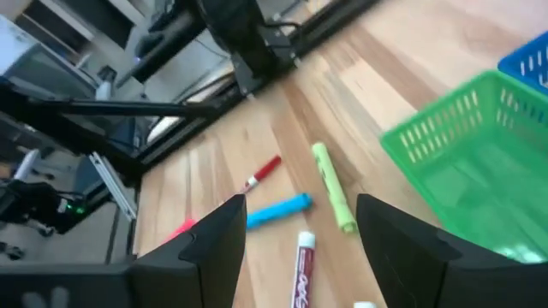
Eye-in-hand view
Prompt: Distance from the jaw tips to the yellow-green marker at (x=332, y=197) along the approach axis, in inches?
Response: about 6.8 inches

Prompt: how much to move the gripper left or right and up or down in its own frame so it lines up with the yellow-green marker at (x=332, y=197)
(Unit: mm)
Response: 52 millimeters right, then 93 millimeters down

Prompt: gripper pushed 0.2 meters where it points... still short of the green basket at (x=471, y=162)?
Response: no

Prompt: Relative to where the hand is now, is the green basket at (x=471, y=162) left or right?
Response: right

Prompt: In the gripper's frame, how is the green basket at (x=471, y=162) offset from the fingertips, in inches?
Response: 6.8 inches right, then 1.6 inches down, then 5.7 inches forward

